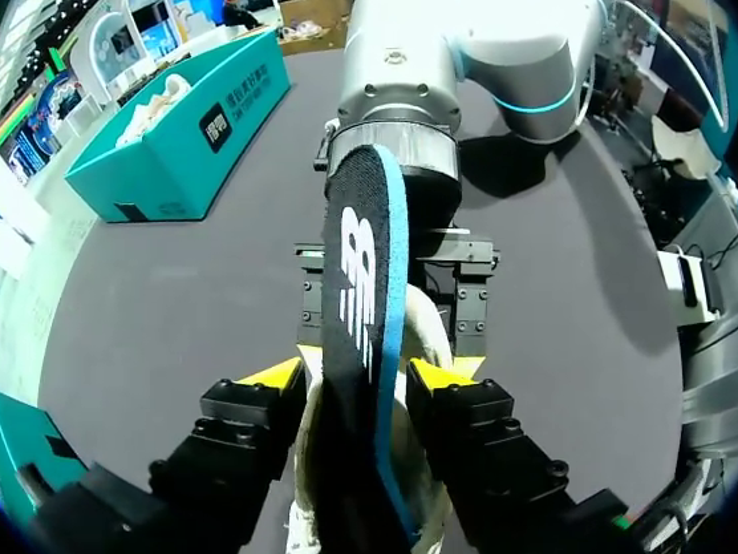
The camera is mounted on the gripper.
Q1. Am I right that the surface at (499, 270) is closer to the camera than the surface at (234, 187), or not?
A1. yep

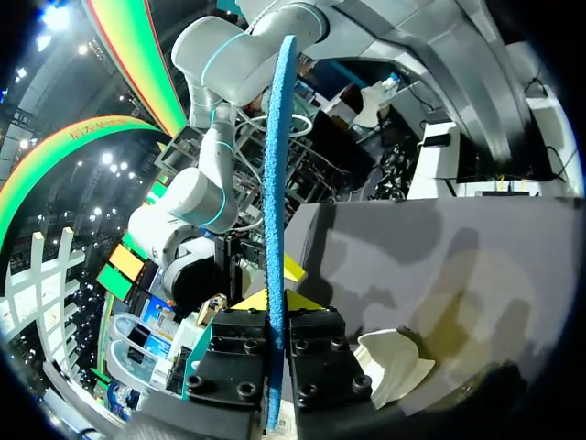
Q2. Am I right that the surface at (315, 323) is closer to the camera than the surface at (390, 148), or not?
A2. yep

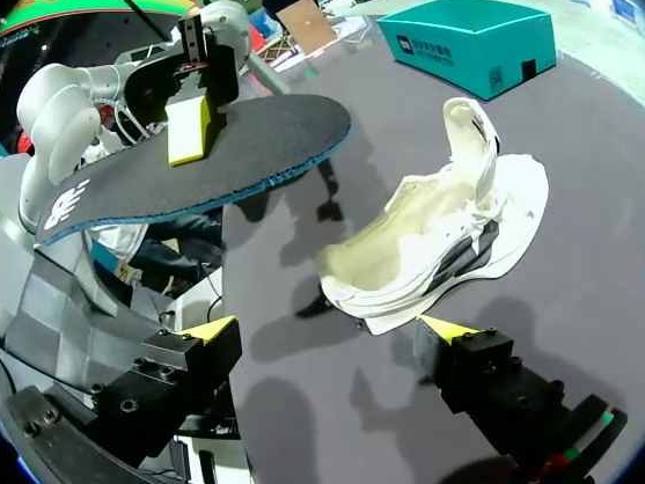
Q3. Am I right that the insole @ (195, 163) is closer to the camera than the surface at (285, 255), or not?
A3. yep

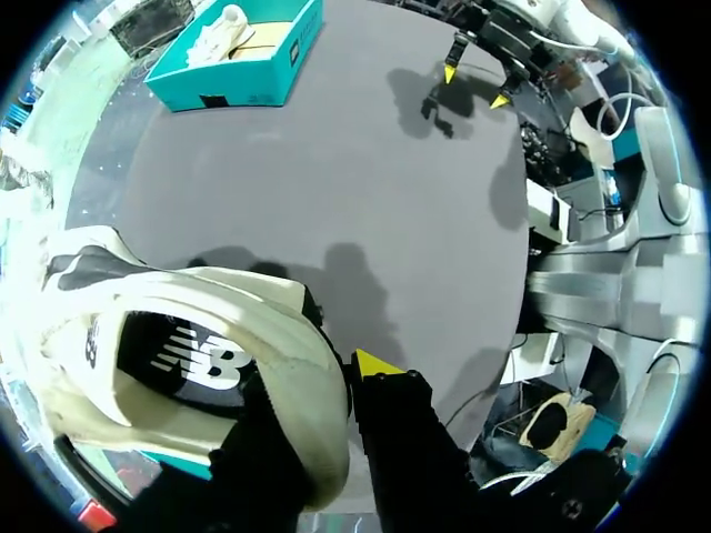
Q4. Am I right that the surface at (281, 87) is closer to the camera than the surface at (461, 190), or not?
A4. yep

